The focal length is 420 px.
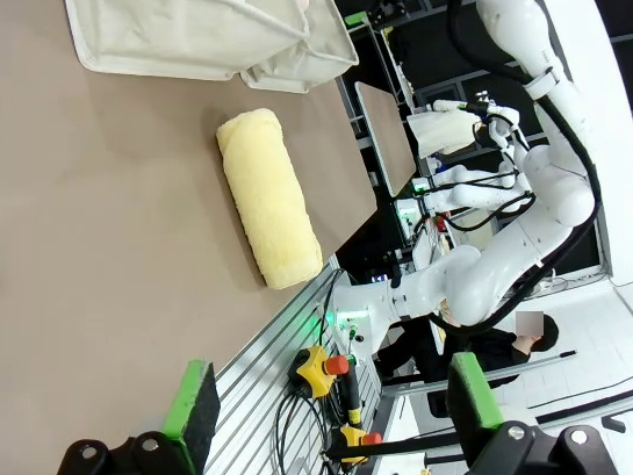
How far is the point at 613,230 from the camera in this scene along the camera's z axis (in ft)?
13.370

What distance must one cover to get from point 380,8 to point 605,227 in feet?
15.690

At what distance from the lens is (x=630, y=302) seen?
3704 mm

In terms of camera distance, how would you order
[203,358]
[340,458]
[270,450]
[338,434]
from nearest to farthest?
[203,358]
[270,450]
[340,458]
[338,434]

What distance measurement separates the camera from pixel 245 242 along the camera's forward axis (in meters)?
0.508

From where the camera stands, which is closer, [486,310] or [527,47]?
[527,47]

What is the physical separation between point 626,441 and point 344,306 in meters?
2.875

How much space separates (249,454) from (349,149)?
2.438 feet

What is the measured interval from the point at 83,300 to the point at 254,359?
454mm

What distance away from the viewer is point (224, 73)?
529 millimetres

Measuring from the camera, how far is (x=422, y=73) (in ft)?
14.421

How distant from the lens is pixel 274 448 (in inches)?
25.91

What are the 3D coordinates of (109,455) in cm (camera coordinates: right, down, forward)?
(-5.2, 5.3, 8.6)

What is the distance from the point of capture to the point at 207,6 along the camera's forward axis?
0.318 metres

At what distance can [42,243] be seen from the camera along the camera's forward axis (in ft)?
0.837

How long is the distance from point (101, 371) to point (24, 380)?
0.220 ft

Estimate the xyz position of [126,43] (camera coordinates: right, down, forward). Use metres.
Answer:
(-0.170, -0.174, 0.323)

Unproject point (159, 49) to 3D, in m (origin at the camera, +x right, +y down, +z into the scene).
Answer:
(-0.148, -0.178, 0.353)

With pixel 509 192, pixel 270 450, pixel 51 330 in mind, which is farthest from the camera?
pixel 509 192

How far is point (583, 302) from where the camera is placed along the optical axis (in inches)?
162.01

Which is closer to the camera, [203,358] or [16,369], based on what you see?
[16,369]

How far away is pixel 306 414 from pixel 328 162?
51.3 centimetres

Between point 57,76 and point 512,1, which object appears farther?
point 512,1
